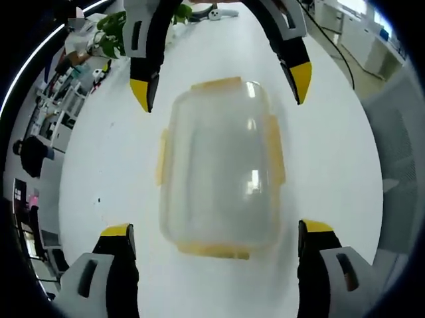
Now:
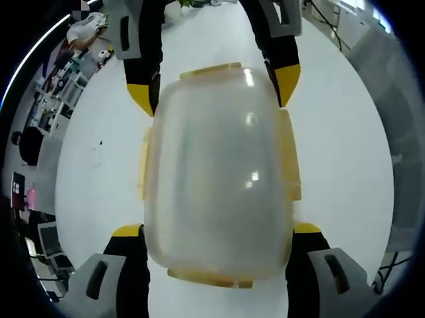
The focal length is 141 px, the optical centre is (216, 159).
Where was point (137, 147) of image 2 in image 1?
[134, 223]
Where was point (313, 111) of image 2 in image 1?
[307, 212]
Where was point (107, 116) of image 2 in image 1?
[101, 171]
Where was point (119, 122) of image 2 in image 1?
[113, 186]
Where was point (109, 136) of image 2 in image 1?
[106, 196]
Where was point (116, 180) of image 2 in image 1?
hidden
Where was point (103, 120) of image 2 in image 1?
[97, 173]
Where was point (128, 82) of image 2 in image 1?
on the gripper
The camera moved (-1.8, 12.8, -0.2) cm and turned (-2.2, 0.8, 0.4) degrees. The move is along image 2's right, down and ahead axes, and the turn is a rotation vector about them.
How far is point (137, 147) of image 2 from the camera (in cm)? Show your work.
In image 1: (134, 223)
Lens distortion: too large to triangulate
Depth by eye: about 20.5 cm
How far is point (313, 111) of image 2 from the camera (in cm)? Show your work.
In image 1: (307, 212)
Lens distortion: too large to triangulate
Depth by eye: about 15.1 cm
